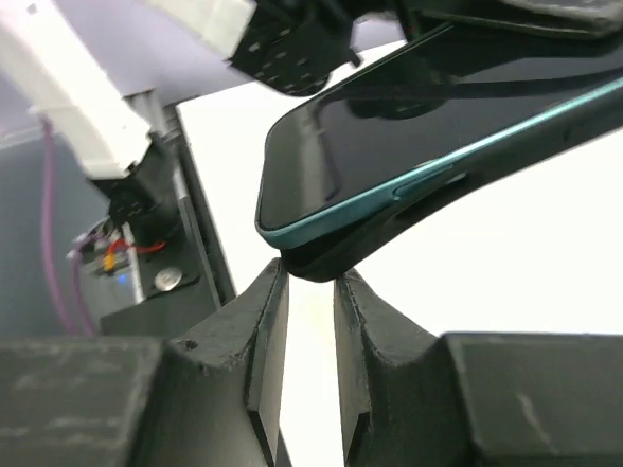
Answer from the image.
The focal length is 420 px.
The lateral move that lines the hand up with the phone at <465, 91> is 41 mm to the right.
The axial distance from the jaws to the phone at <465, 91> is 13 mm.
